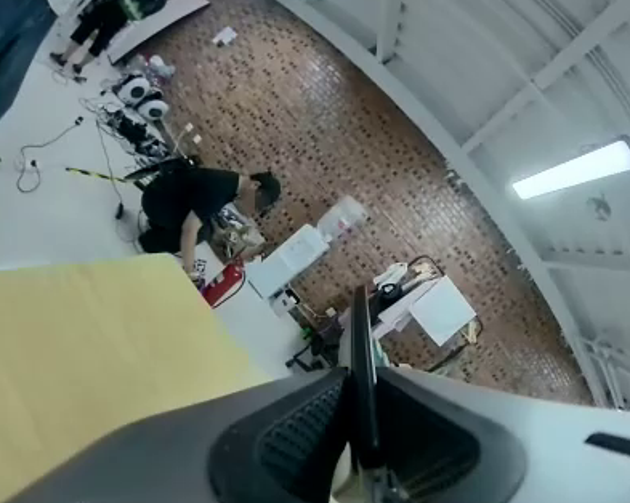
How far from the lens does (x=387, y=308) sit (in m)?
1.962

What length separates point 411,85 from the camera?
7.822 ft

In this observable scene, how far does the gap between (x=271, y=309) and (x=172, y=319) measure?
2.042 metres

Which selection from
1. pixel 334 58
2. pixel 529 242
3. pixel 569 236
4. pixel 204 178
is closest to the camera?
pixel 204 178

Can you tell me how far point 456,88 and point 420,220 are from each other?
1.455 meters

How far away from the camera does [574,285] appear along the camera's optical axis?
6.457ft

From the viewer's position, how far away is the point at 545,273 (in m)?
2.121

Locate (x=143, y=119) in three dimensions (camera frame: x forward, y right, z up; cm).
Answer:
(268.8, -228.2, 168.4)

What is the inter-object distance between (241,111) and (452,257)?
3.029m

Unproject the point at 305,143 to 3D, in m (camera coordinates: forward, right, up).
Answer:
(2.608, -0.130, 1.213)

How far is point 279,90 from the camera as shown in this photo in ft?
8.699

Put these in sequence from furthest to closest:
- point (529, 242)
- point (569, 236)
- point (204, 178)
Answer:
point (529, 242)
point (569, 236)
point (204, 178)

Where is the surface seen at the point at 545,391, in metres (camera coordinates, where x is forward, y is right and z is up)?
(2.133, 3.062, -1.978)

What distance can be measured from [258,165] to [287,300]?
1539mm

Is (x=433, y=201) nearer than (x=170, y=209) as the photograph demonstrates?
No

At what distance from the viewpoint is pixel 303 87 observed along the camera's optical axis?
2598 mm

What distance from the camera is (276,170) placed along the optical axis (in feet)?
8.768

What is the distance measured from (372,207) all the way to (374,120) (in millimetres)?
1002

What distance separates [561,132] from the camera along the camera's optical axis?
116.4cm

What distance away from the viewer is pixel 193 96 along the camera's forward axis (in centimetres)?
286.1

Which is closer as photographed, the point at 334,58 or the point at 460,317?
the point at 460,317

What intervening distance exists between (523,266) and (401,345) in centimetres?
172.1

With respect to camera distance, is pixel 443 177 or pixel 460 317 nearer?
pixel 460 317
